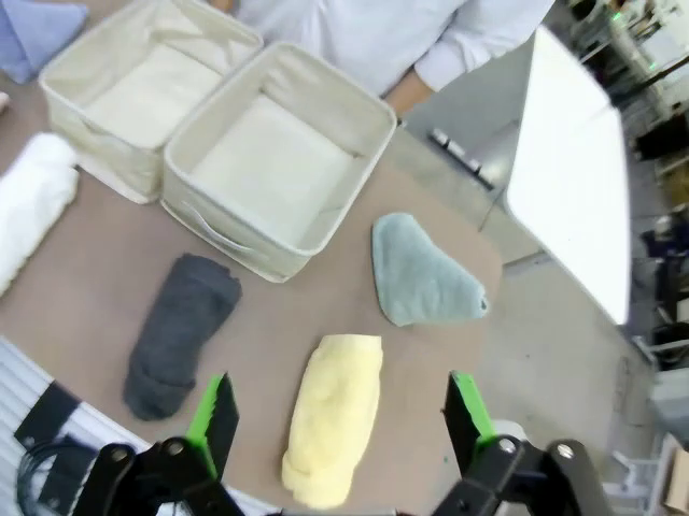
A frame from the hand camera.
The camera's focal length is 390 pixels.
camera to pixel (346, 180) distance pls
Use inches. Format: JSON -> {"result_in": 24.1}
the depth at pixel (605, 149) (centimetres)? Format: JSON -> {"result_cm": 123.7}
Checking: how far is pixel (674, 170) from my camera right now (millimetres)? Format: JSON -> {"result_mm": 3232}
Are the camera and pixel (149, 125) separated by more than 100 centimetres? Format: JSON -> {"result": false}
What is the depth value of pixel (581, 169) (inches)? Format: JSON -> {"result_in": 42.4}
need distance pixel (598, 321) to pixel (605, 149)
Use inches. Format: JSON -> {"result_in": 67.8}
